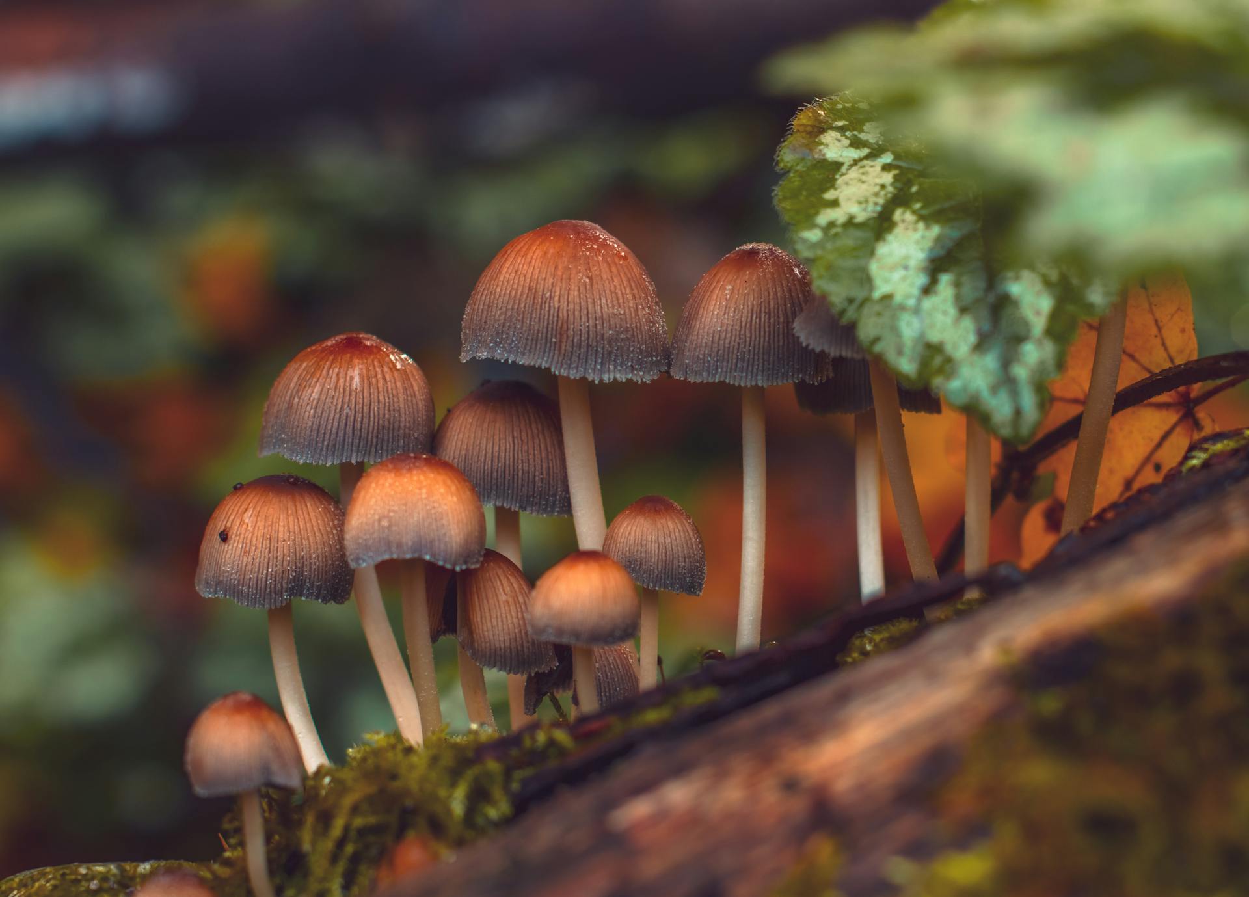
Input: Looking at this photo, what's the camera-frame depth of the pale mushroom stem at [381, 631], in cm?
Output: Roughly 21.6 cm.
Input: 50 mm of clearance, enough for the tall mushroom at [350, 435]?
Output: yes
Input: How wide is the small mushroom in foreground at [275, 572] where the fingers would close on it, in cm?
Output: About 1.8 cm, judging by the image.
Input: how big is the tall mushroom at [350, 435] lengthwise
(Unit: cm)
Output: It comes to about 5.0 cm.
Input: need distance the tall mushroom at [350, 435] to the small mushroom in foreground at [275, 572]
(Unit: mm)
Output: That's roughly 19 mm.
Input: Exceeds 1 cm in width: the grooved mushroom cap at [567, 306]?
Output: yes
